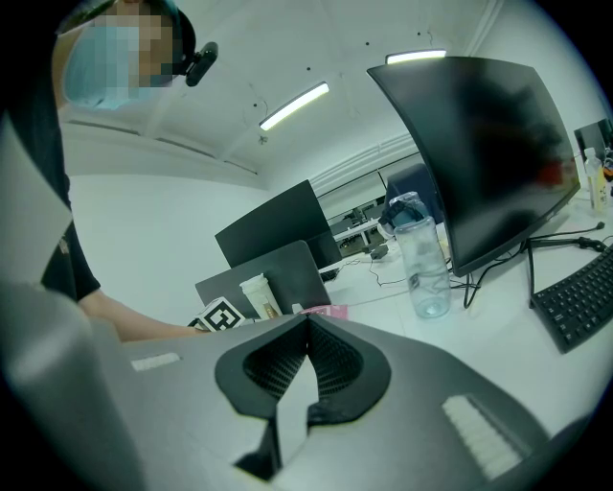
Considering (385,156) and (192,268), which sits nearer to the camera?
(192,268)

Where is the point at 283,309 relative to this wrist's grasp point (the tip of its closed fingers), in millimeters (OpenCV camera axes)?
(-87, 191, 389)

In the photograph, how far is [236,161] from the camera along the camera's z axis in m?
2.798

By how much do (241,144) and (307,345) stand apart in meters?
3.457

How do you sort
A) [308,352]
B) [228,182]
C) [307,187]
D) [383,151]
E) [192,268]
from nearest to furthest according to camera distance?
[308,352]
[307,187]
[192,268]
[383,151]
[228,182]

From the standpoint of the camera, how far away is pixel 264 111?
184.8 cm

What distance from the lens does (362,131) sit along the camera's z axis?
2312 millimetres

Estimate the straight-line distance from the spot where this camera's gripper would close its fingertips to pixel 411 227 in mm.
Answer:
228

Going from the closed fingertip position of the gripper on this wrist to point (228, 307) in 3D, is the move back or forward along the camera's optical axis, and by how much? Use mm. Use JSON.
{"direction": "forward", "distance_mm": 139}

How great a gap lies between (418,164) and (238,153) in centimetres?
328.9

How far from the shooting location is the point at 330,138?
2.581 m

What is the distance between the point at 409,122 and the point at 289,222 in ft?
1.674

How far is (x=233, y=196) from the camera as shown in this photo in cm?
245.7

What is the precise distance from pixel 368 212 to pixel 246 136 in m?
2.761

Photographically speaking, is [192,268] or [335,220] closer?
[192,268]

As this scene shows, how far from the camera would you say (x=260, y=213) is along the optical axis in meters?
0.622

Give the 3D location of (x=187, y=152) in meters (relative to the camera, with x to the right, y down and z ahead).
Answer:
(-2.064, -1.512, 1.797)

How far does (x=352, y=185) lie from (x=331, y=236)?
2878 millimetres

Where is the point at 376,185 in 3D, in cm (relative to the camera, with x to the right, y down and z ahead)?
(145.5, -121.2, 283.3)

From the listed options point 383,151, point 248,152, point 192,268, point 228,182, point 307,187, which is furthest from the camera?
point 248,152

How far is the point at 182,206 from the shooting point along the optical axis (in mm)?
1562

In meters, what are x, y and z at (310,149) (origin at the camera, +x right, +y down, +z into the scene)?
(0.039, -1.982, 2.787)

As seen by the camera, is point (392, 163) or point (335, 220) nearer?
point (392, 163)

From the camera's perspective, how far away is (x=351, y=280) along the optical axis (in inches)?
23.88

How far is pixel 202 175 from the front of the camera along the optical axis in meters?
2.002

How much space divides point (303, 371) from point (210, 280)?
634 mm

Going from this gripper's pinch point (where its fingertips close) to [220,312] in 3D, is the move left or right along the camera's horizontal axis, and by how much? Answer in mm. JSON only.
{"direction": "left", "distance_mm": 157}
